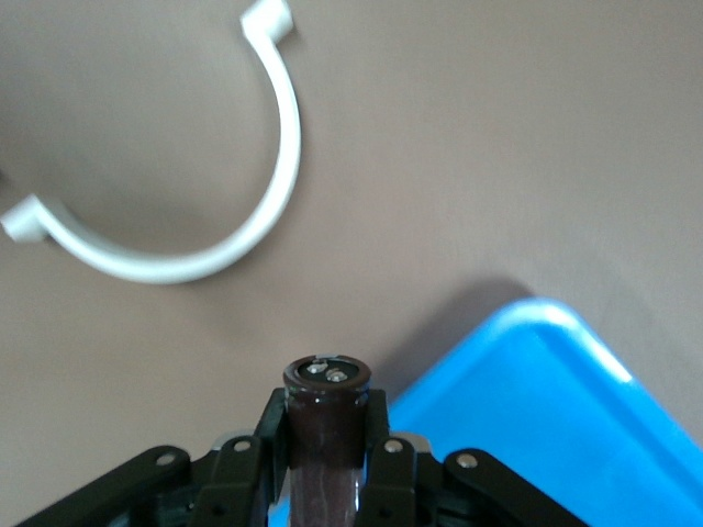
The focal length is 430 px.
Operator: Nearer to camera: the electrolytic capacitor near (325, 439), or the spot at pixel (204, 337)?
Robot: The electrolytic capacitor near (325, 439).
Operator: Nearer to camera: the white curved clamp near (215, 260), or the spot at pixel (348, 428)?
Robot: The spot at pixel (348, 428).
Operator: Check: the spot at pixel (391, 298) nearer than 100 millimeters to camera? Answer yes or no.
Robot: No.
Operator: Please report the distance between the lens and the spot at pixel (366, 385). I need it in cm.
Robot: Approximately 14.2 centimeters.
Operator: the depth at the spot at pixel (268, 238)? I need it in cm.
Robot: Approximately 26.3 centimeters.
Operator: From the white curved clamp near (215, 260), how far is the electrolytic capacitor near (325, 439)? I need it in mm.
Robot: Approximately 139 millimeters.
